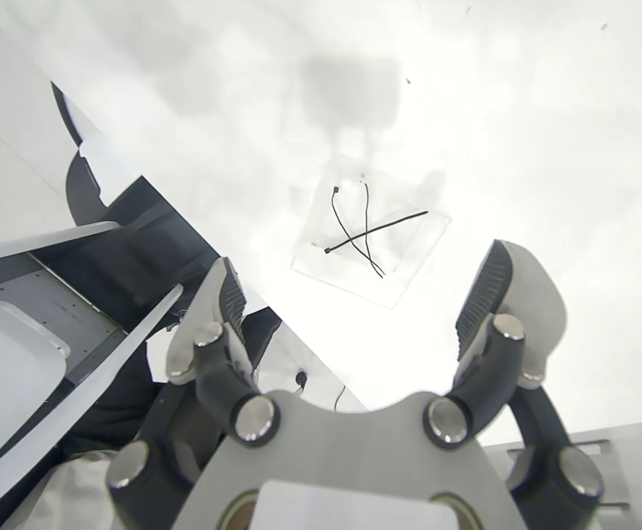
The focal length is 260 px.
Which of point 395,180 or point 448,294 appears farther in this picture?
point 448,294

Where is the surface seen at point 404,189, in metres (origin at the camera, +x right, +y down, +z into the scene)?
(0.067, -0.061, 0.190)

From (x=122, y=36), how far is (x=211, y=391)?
25.0 centimetres

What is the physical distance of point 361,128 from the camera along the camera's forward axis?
0.573 feet

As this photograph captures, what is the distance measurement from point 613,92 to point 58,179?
162.0cm

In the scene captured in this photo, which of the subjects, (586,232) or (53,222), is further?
(53,222)

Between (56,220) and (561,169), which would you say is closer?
(561,169)

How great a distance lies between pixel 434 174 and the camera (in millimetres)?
178

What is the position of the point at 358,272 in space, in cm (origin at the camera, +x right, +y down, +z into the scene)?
(3.8, 0.6, 24.7)

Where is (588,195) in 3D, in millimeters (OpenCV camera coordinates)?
(195, -51, 155)

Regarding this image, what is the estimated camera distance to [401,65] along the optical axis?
0.146m

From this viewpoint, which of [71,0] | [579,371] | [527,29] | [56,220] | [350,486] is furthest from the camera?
[56,220]

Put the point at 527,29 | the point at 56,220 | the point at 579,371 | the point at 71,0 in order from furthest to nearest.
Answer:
the point at 56,220
the point at 579,371
the point at 71,0
the point at 527,29

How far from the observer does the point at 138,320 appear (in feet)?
2.091

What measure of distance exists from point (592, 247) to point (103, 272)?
2.589 feet

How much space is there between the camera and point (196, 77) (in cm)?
18.6

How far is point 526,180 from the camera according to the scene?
0.162 metres

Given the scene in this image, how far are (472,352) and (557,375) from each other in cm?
29.1

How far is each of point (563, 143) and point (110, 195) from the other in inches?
32.85

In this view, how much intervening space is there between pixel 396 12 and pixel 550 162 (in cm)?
14.2

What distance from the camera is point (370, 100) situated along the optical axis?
0.534ft

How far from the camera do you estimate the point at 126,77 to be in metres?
0.200

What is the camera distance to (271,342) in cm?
141.5
